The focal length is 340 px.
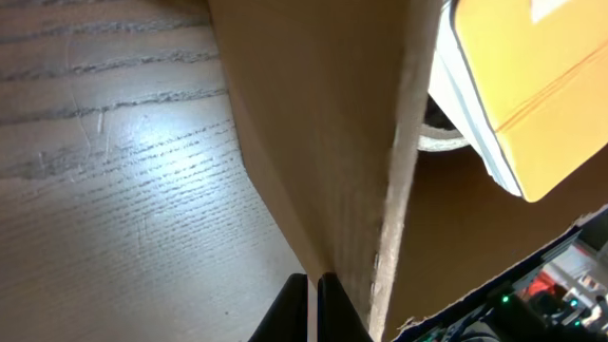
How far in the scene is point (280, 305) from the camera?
0.074 metres

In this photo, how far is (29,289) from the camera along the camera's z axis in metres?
0.151

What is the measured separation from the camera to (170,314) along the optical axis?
207mm

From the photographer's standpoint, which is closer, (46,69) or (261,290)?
(46,69)

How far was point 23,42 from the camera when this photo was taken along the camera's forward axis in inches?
4.01

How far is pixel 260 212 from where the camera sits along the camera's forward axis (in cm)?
19.2

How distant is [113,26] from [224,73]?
39 millimetres

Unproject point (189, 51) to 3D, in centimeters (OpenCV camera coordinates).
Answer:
(-4.2, -4.4, 12.5)

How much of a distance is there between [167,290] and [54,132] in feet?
0.359

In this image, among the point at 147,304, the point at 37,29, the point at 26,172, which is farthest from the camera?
the point at 147,304

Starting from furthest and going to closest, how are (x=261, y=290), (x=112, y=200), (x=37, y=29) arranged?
(x=261, y=290), (x=112, y=200), (x=37, y=29)

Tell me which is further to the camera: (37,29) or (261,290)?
(261,290)

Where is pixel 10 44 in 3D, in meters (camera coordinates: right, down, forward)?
(-0.086, -0.037, 0.101)

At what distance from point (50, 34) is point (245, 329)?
22.5 centimetres

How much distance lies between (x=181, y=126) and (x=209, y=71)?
0.084 ft

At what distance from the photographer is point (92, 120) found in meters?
0.123

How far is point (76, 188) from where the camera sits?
135 mm

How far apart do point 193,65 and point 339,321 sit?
0.104 m

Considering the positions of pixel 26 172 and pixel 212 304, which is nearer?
pixel 26 172

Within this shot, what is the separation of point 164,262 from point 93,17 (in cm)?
12.1

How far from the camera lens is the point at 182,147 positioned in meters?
0.146

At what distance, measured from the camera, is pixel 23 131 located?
0.378ft

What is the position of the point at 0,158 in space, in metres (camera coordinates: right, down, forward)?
(-0.103, -0.004, 0.117)
